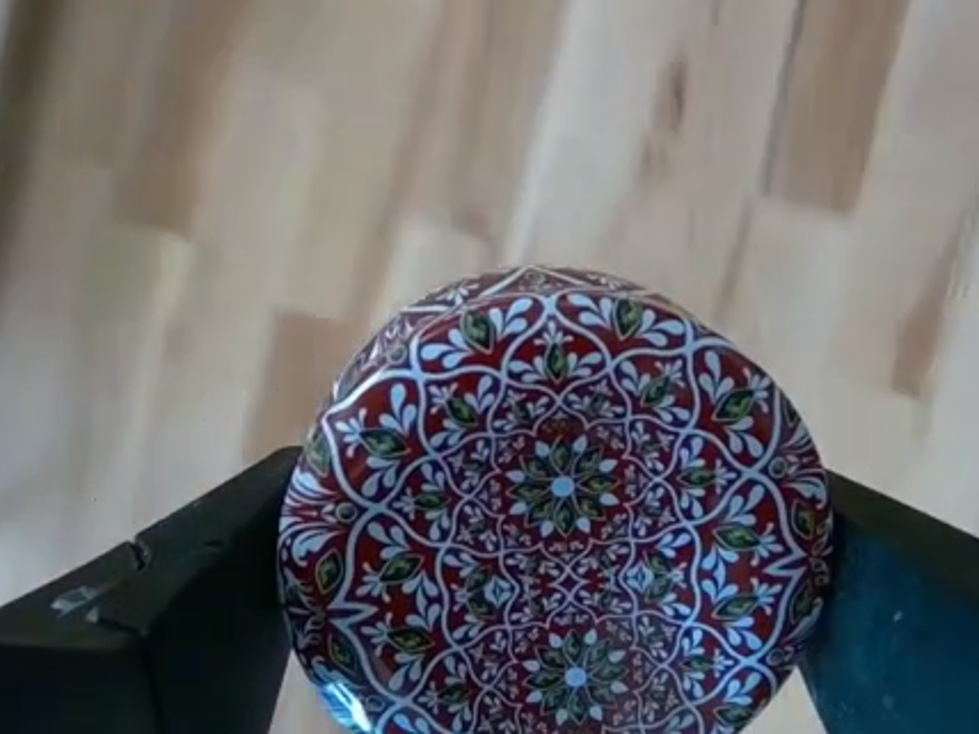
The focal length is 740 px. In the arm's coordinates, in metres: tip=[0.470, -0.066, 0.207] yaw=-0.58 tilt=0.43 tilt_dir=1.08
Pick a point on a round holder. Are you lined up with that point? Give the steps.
Round holder: at (559, 515)
Going straight down, the gripper lands at: (535, 501)
Gap right in the picture ≈ 0.000 m
Gap up in the picture ≈ 0.001 m
Picture right, in the arm's axes = (cos(yaw), sin(yaw)) = (cos(-0.58), sin(-0.58)) = (0.836, -0.548)
Picture up, in the arm's axes = (-sin(yaw), cos(yaw)) = (0.548, 0.836)
Move = gap right · picture right + gap up · picture up = 0.000 · (0.836, -0.548) + 0.001 · (0.548, 0.836) = (0.001, 0.001) m
New position = tip + move = (0.470, -0.066) + (0.001, 0.001) = (0.471, -0.065) m
Length of the move = √(0.001² + 0.001²) = 0.001 m
Lined up (within 0.02 m)? 0.001 < 0.02, so yes
